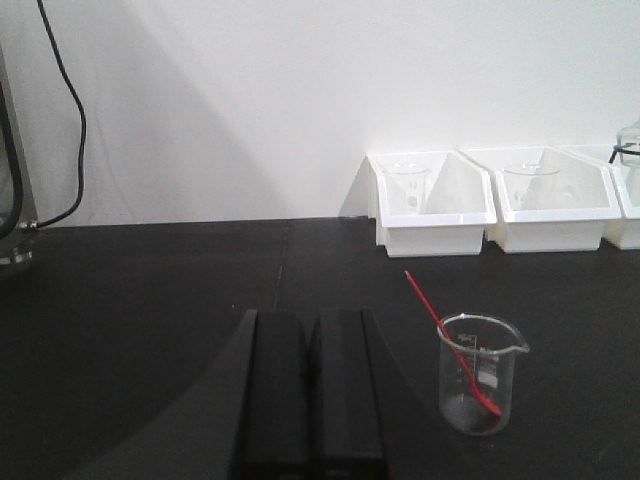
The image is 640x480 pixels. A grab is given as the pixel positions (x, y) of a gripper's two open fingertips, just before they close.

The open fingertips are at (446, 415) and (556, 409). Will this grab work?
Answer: No

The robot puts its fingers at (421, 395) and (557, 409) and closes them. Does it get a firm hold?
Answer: No

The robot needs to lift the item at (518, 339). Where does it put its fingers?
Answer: [[422, 346], [541, 364]]

